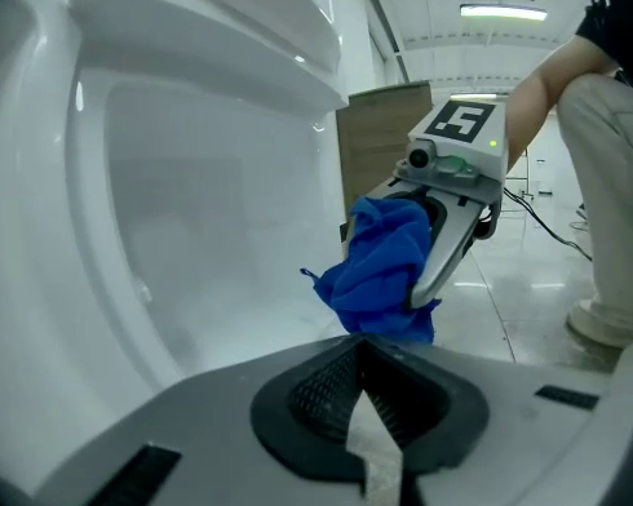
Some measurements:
**what is distance of the cloth at (x=380, y=262) to the camera
A: 195 mm
B: 107 mm**
B: 107 mm

**Is it the surface at (x=408, y=258) or the surface at (x=367, y=119) that's closer to the camera?
A: the surface at (x=408, y=258)
B: the surface at (x=367, y=119)**
A: the surface at (x=408, y=258)

**Tell me the distance from the viewpoint to the surface at (x=486, y=138).
A: 193 mm
B: 102 mm**
B: 102 mm

**Give the depth of the surface at (x=469, y=145) relative to the camera.
A: 111 mm
B: 172 mm**
A: 111 mm

**what depth is the surface at (x=451, y=145) at
A: 123 mm
B: 67 mm**
A: 123 mm

**For the log: distance between the surface at (x=368, y=284) and the cloth at (x=380, y=262)? Report lengths in millimetres.**
14 mm

**Camera-to-surface at (x=368, y=284) range?
A: 109 mm
B: 67 mm
C: 179 mm**
A: 109 mm

